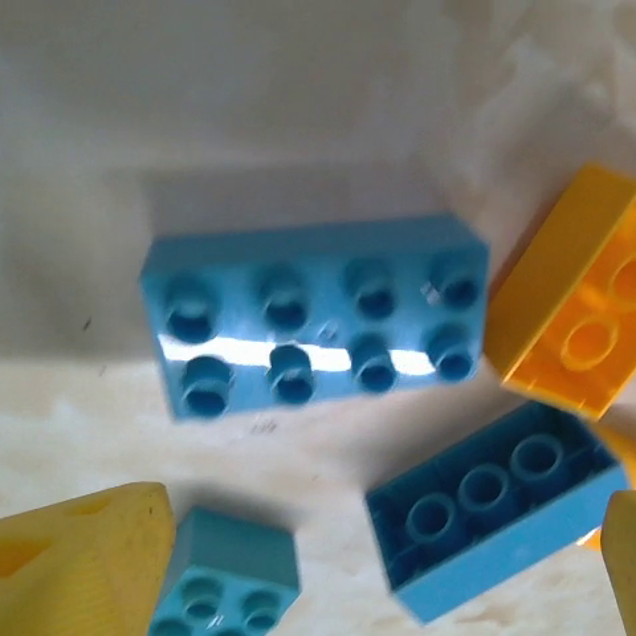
[request] Suppose a coordinate system puts the blue lego seen at x=475, y=516 at a higher x than the small blue brick seen at x=232, y=575. Toward which image side, right or left, does x increase?
(A) left (B) right
[reply] B
[request] Seen from the camera, in which direction would pushing the blue lego seen at x=475, y=516 sideways first bring it nearer to the small blue brick seen at x=232, y=575: left or right?
(A) left (B) right
[reply] A
